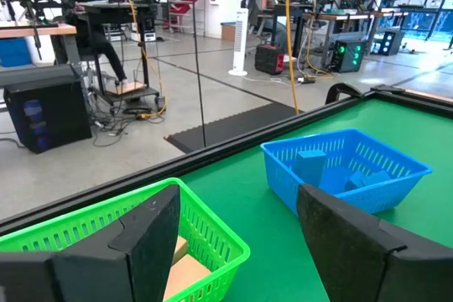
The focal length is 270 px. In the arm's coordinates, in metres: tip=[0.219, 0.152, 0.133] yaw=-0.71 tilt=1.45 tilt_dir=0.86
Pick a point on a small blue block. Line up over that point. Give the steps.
Small blue block: at (356, 180)
Spot straight below the gripper: below the picture
Gap right in the picture ≈ 0.158 m
Gap up in the picture ≈ 0.175 m
Picture right, in the arm's axes = (cos(yaw), sin(yaw)) = (cos(-0.71), sin(-0.71)) = (0.758, -0.652)
Picture up, in the arm's axes = (-sin(yaw), cos(yaw)) = (0.652, 0.758)
Move = gap right × picture right + gap up × picture up = 0.158 × (0.758, -0.652) + 0.175 × (0.652, 0.758) = (0.234, 0.030) m
Target = tip + move = (0.219, 0.152) + (0.234, 0.030) = (0.453, 0.182) m
Distance to move = √(0.234² + 0.030²) = 0.236 m
Lined up to begin with (within 0.02 m)? 0.236 ≥ 0.02, so no
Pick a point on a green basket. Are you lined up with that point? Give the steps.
Green basket: at (221, 251)
Spot straight below the gripper: below the picture
Gap right in the picture ≈ -0.001 m
Gap up in the picture ≈ 0.065 m
Picture right, in the arm's axes = (cos(yaw), sin(yaw)) = (cos(-0.71), sin(-0.71)) = (0.758, -0.652)
Picture up, in the arm's axes = (-sin(yaw), cos(yaw)) = (0.652, 0.758)
Move = gap right × picture right + gap up × picture up = -0.001 × (0.758, -0.652) + 0.065 × (0.652, 0.758) = (0.042, 0.050) m
Target = tip + move = (0.219, 0.152) + (0.042, 0.050) = (0.261, 0.202) m
Distance to move = √(0.042² + 0.050²) = 0.065 m
Lined up (within 0.02 m)? 0.065 ≥ 0.02, so no
